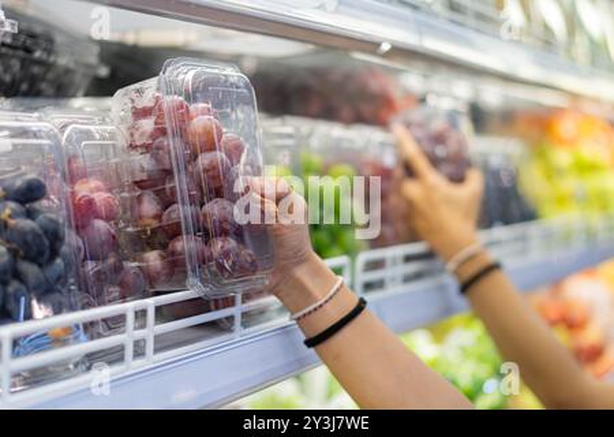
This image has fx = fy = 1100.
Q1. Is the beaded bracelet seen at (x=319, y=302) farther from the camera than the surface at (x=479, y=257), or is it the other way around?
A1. The surface at (x=479, y=257).

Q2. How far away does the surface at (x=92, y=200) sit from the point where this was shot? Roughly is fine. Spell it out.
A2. Thirty-two inches.

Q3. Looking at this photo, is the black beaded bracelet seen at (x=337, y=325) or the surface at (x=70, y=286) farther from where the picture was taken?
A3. The black beaded bracelet seen at (x=337, y=325).

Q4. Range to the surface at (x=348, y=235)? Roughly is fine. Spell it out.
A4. Forty-four inches.

